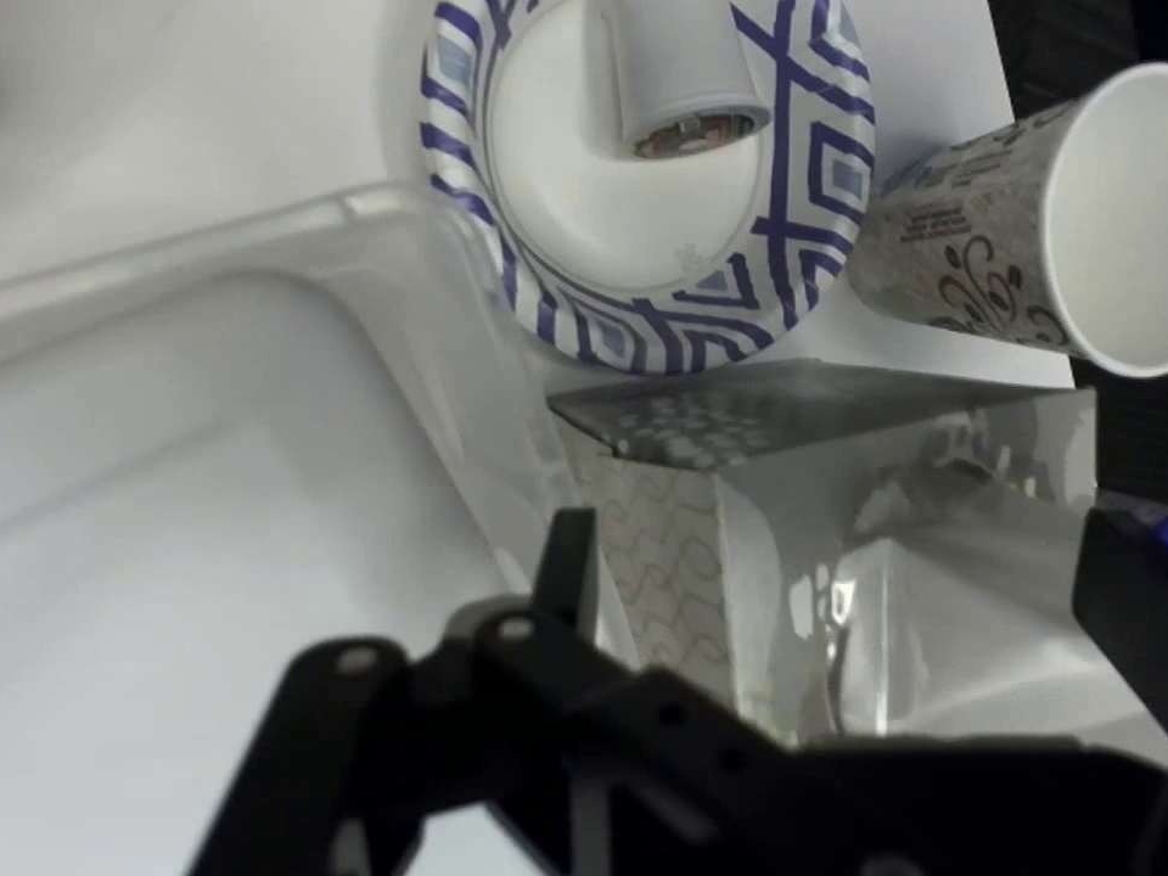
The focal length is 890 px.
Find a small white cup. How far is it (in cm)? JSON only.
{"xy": [1111, 190], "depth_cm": 28.5}
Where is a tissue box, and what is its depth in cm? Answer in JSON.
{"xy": [733, 460], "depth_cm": 19.9}
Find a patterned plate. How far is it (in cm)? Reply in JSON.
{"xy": [689, 330], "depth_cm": 29.6}
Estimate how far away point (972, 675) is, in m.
0.195
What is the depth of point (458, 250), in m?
0.275
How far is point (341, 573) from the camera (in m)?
0.291
